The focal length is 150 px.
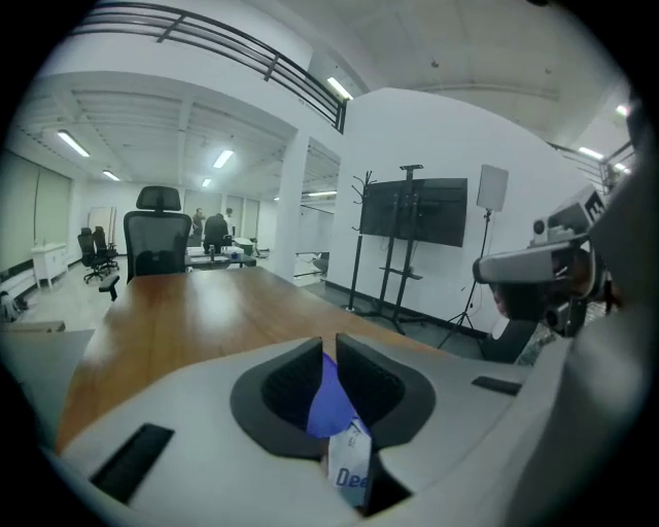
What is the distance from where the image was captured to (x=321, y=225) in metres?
3.027

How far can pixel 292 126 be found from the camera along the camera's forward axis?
158.8 cm

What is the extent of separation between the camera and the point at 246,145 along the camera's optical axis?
2.328m

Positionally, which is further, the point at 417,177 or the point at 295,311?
the point at 417,177

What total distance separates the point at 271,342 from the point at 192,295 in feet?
1.046

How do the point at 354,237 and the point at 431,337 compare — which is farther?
the point at 354,237

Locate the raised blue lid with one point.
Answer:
(328, 396)

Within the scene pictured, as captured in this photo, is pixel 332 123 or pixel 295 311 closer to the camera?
pixel 295 311

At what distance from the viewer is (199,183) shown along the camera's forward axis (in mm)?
3554

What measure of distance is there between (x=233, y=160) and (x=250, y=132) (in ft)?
4.250

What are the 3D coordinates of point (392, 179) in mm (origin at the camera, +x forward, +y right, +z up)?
(1888, 838, 1131)

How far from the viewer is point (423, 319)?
1640 mm

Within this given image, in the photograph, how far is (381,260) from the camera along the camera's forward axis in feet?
6.718

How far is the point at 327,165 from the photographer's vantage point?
317.0 centimetres

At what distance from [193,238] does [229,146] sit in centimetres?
275.0

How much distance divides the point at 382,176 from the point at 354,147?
80.0cm

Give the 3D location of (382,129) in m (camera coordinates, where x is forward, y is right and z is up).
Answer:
(1.885, 0.787, 2.048)

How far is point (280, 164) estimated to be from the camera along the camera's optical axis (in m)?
3.117
